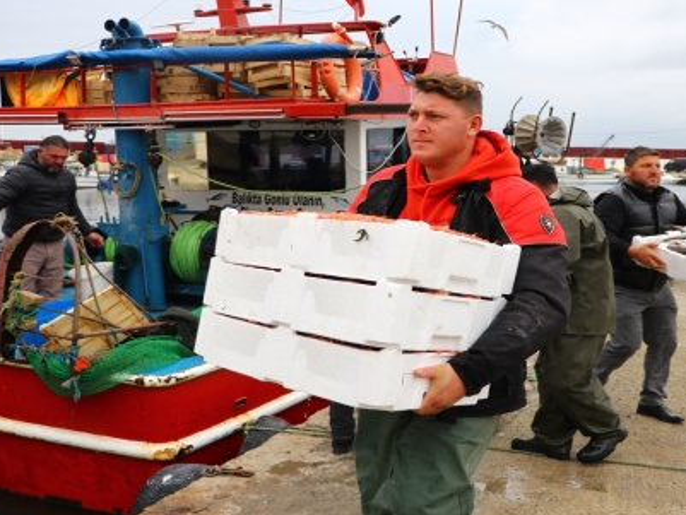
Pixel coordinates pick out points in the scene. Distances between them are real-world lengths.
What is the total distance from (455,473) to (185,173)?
5.88 metres

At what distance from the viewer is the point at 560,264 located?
2.27 meters

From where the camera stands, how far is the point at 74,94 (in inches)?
286

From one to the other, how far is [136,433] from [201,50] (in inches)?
111

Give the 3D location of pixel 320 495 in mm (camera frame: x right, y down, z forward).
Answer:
(-111, 1217, 3951)

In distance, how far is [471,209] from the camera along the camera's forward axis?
2.35 metres

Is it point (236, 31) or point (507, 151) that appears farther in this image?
point (236, 31)

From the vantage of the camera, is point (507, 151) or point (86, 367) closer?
point (507, 151)

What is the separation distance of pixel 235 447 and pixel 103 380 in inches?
45.6

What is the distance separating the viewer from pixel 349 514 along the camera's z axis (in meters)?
3.71

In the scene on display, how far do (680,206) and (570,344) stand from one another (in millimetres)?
1574

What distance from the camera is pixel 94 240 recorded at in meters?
7.10

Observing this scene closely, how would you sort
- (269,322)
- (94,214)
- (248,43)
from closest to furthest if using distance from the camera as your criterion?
(269,322)
(248,43)
(94,214)

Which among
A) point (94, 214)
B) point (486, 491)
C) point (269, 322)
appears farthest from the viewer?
point (94, 214)

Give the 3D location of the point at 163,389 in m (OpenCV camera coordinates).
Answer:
(-1.15, 0.84, 4.99)

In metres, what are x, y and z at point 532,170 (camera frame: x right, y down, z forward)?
(0.95, -0.44, 3.75)

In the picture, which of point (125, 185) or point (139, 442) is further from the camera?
point (125, 185)

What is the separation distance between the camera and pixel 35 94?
7268 mm

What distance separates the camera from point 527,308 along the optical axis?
7.13 ft

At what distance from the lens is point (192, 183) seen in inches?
301

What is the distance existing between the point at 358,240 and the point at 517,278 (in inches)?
20.7

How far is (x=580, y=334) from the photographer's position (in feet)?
12.8

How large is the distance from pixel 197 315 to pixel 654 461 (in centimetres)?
339
